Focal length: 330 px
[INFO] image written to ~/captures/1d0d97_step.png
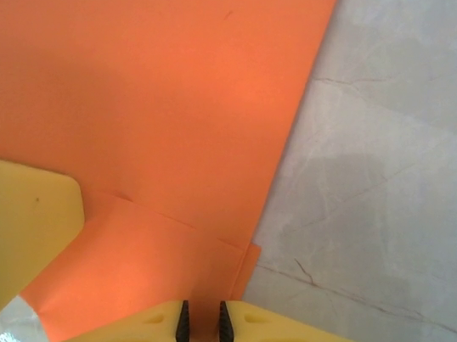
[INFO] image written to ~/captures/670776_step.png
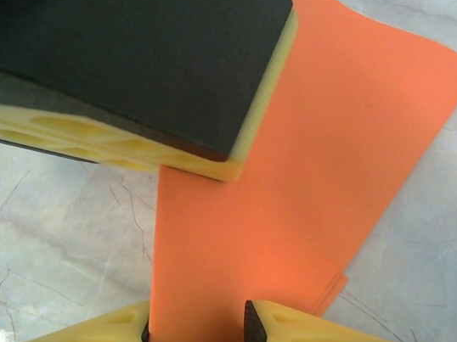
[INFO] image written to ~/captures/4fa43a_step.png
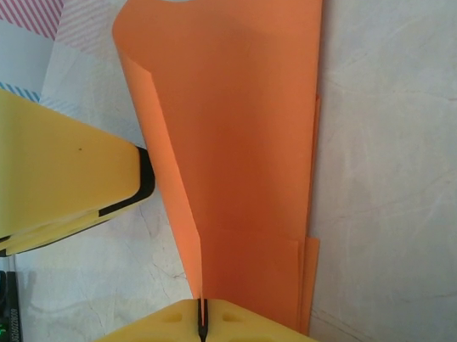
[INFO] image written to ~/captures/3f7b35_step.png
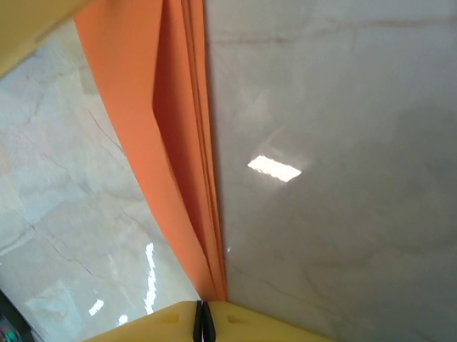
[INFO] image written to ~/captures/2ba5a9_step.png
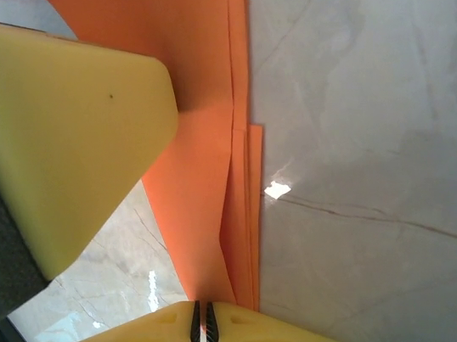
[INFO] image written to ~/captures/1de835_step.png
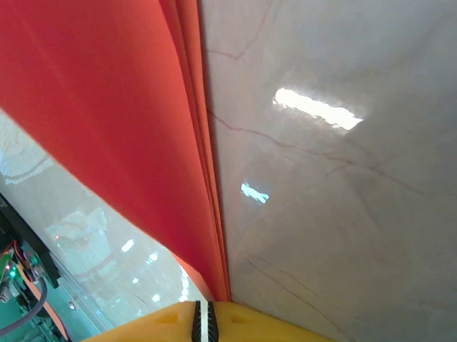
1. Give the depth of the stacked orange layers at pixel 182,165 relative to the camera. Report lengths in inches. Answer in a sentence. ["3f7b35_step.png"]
The depth is 3.0 inches.
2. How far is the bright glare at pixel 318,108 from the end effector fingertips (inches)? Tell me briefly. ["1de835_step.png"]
Around 2.7 inches, I'd say.
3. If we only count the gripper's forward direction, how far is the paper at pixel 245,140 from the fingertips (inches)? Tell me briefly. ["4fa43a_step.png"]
1.1 inches more.
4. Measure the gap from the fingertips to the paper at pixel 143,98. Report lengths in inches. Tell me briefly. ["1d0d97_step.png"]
Estimated at 2.6 inches.
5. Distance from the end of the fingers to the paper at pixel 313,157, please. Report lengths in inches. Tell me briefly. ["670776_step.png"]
Around 2.6 inches to the paper at pixel 313,157.
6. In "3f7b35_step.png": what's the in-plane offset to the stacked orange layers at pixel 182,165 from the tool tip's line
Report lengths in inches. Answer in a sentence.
Move 0.2 inches to the left and 1.7 inches up to align with the stacked orange layers at pixel 182,165.
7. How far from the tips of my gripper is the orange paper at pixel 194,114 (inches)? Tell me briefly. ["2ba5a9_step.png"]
Close to 2.2 inches.
